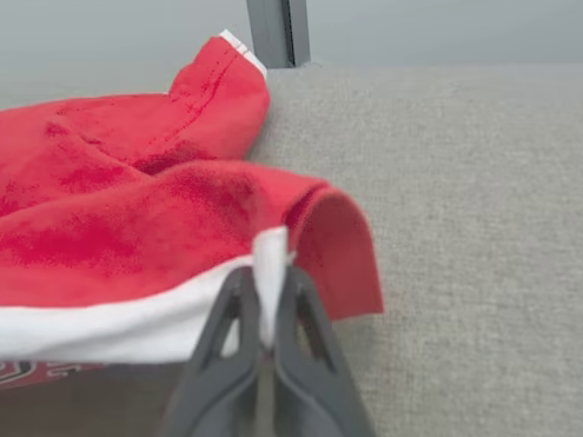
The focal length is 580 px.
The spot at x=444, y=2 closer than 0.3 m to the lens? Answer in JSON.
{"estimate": false}
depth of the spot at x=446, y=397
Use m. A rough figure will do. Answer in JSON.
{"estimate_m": 0.15}
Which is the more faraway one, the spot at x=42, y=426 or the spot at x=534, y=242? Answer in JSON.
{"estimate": "spot at x=534, y=242"}
